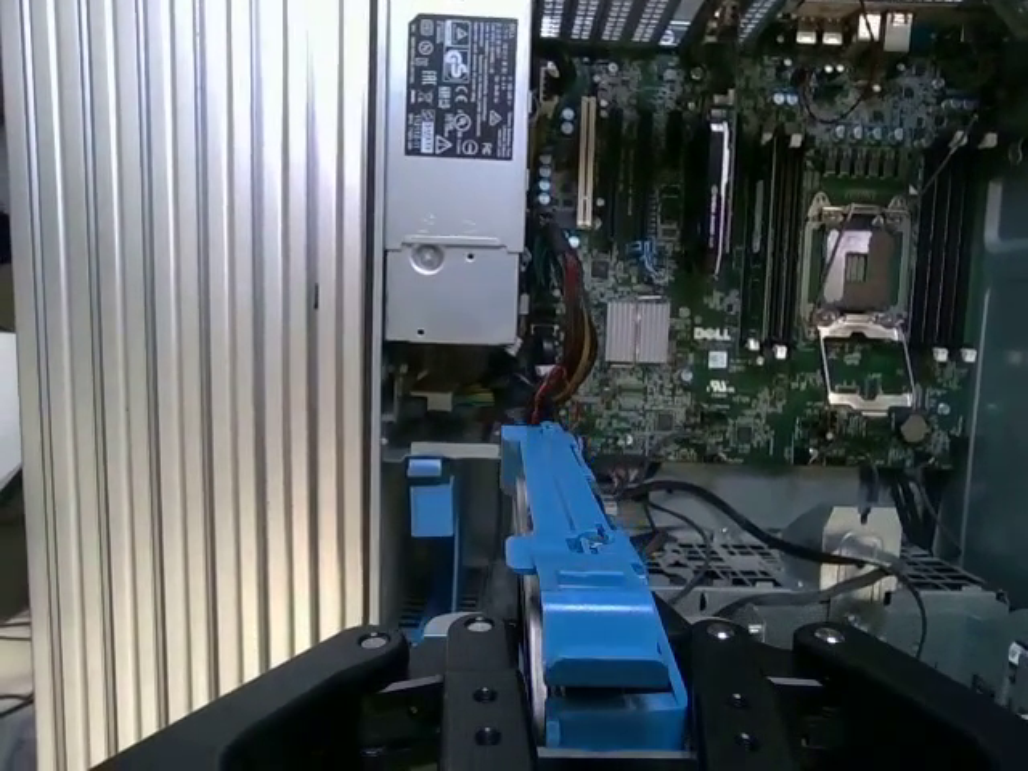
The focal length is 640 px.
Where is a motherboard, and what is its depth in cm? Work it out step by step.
Position in the image: (765, 217)
Edges: (755, 461), (765, 50)
Size in pixels = √((765 − 755)² + (461 − 50)²) = 411 px
Actual size ≈ 28.8 cm
Distance = focal length × actual size ÷ size in pixels = 640 × 28.8 ÷ 411 = 44.8 cm
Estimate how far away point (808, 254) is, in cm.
45.0
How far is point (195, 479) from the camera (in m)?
0.487
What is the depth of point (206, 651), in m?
0.499
